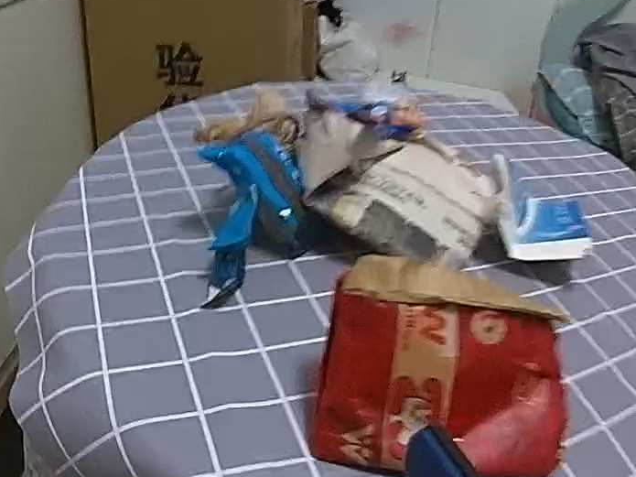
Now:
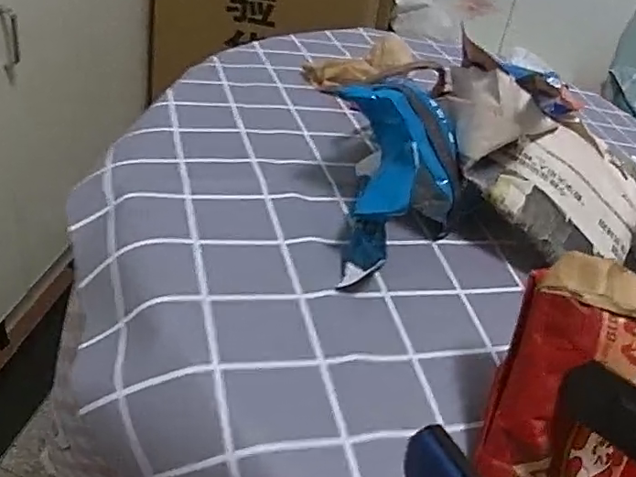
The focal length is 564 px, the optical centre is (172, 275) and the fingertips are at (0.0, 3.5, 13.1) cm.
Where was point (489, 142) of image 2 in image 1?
[323, 172]
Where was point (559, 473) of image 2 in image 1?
[382, 436]
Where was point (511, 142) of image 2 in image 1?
[344, 169]
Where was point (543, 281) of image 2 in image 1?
[345, 285]
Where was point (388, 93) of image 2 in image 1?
[233, 149]
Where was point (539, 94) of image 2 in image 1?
[373, 123]
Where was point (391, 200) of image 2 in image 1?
[237, 233]
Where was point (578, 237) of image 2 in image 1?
[420, 236]
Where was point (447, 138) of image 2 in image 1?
[291, 176]
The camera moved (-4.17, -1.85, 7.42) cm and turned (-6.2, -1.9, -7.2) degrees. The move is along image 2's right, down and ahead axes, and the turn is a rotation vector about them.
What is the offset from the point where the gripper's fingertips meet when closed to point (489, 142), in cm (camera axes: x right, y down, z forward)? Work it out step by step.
Match in image 1: (323, 172)
Lens distortion: too large to triangulate
Depth by eye ≈ 22.8 cm
Right of the camera ≈ 14.8 cm
Down from the camera ≈ -6.2 cm
From the fingertips = (right, down, depth) − fingertips = (14.8, -6.2, 22.8) − (0.0, 3.5, 13.1) = (14.8, -9.7, 9.7) cm
Would closing now pinch that exact spot? no
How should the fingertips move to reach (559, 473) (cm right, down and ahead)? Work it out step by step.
Match in image 1: (382, 436)
Lens distortion: too large to triangulate
Depth by eye ≈ 14.1 cm
Right of the camera ≈ 12.4 cm
Down from the camera ≈ 6.3 cm
From the fingertips = (right, down, depth) − fingertips = (12.4, 6.3, 14.1) − (0.0, 3.5, 13.1) = (12.4, 2.8, 1.0) cm
Would closing now pinch that exact spot? no
